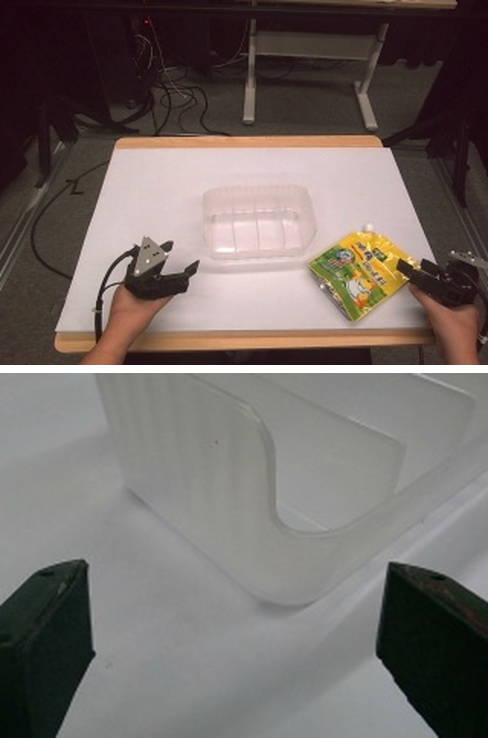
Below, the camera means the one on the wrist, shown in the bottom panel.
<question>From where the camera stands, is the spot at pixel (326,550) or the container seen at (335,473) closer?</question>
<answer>the spot at pixel (326,550)</answer>
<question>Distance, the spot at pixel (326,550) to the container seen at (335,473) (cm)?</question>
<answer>5.7 cm</answer>
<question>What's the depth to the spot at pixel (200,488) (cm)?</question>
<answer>17.6 cm</answer>
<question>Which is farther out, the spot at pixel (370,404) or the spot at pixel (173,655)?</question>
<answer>the spot at pixel (370,404)</answer>
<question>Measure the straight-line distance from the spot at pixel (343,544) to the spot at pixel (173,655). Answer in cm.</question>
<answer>7.8 cm</answer>
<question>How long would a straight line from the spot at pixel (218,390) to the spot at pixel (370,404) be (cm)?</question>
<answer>12.5 cm</answer>
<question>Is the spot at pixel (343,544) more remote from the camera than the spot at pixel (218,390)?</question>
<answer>yes</answer>
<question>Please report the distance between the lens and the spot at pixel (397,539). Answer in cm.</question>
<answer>23.3 cm</answer>
